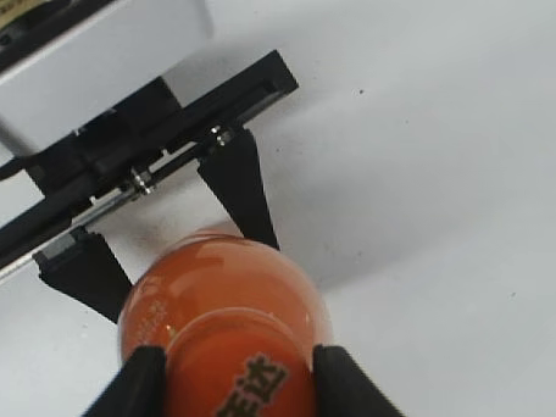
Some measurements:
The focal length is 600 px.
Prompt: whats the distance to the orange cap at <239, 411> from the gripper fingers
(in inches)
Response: 0.7 in

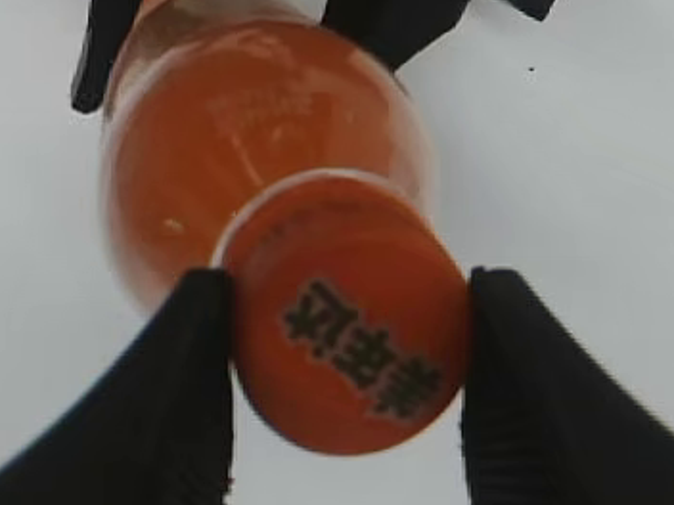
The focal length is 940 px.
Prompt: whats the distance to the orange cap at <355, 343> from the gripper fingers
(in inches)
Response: 0.5 in

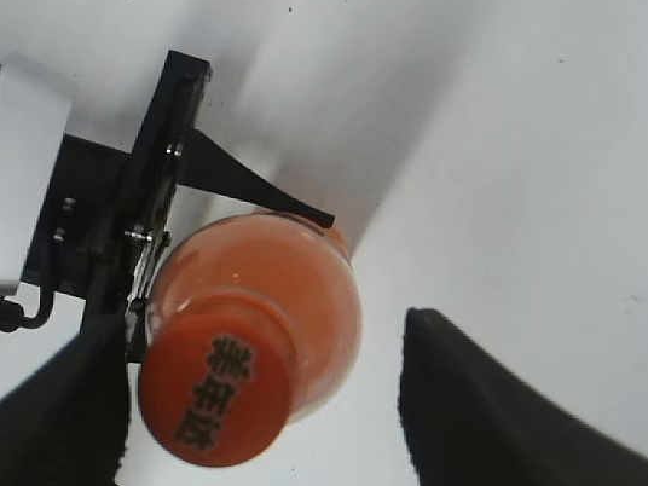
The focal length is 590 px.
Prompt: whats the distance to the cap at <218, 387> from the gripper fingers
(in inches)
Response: 0.8 in

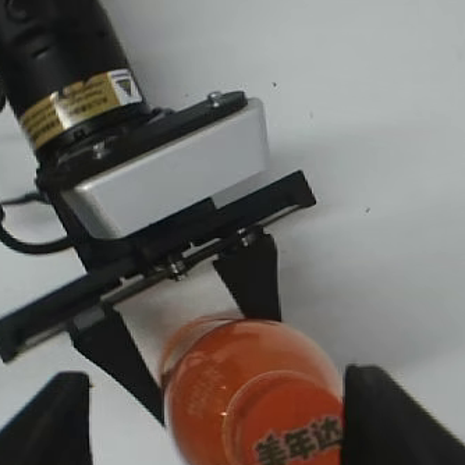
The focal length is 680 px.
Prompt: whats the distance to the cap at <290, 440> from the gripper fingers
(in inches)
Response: 1.6 in

